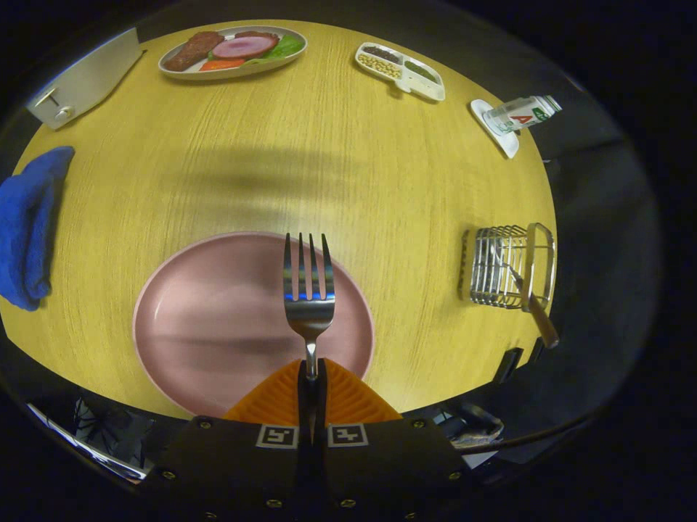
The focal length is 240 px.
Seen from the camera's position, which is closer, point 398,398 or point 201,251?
point 201,251

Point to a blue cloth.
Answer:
[22, 228]

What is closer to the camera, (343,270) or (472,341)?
(343,270)

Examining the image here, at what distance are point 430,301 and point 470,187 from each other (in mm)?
192

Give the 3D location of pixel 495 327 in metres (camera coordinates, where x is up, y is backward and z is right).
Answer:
(-0.118, -0.322, 0.246)

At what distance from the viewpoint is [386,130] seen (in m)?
0.24

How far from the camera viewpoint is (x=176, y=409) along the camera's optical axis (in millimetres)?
153

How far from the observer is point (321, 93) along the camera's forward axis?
0.710ft

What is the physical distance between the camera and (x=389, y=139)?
246mm

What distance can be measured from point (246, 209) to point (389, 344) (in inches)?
8.40

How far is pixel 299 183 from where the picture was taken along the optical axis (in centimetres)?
20.8

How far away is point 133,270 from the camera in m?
0.15

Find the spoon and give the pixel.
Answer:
(531, 304)

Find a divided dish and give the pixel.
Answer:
(400, 70)

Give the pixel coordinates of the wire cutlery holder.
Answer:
(509, 266)

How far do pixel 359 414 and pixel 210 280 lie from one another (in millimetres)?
159

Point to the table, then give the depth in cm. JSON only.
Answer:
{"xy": [309, 167], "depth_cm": 21.2}

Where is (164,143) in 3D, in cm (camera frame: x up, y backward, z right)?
(14.1, -15.5, -17.5)

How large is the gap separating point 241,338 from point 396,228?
0.19 m

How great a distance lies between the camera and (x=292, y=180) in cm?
20.6

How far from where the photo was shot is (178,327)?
0.16 m

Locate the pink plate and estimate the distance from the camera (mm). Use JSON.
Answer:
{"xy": [208, 319], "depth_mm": 170}

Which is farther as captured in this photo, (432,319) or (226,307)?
(432,319)
